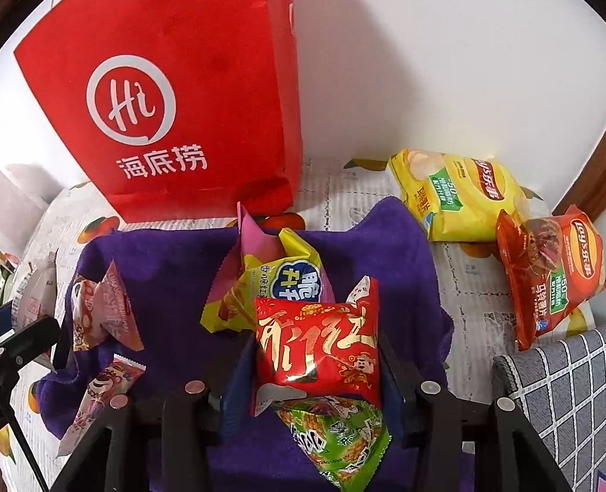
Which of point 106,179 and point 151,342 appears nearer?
point 151,342

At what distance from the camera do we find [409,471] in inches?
4.63

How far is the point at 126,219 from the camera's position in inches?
11.06

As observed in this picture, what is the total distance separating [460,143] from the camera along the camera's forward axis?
0.934 ft

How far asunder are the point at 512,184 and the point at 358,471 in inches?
12.55

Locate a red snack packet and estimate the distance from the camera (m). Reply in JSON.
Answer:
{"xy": [316, 342], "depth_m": 0.090}

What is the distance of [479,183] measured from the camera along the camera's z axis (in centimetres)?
22.5

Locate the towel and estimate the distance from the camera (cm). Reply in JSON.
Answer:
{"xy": [169, 277], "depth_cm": 22.5}

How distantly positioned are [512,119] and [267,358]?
1.235 ft

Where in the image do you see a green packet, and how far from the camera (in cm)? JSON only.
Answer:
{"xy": [342, 441], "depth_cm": 10.7}

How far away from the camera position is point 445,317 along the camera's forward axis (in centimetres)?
16.6

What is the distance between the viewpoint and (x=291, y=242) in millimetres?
177

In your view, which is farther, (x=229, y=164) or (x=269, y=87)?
(x=229, y=164)

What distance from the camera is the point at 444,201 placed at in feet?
0.683

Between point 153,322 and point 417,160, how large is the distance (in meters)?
0.292

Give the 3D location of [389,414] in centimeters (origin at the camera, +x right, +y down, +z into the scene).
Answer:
(2.9, 5.5, 7.2)

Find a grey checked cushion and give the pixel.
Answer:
(575, 406)

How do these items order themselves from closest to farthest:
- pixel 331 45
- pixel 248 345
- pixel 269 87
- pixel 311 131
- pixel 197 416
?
pixel 197 416 → pixel 248 345 → pixel 269 87 → pixel 331 45 → pixel 311 131

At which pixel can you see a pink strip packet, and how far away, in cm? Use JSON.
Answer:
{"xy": [105, 393], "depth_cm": 13.6}

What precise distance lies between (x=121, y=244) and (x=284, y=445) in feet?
0.765

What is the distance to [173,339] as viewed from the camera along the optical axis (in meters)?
0.193

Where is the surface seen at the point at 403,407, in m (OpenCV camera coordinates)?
(0.029, 0.047, 0.064)

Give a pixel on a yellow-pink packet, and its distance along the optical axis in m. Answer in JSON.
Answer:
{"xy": [282, 277], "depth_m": 0.161}
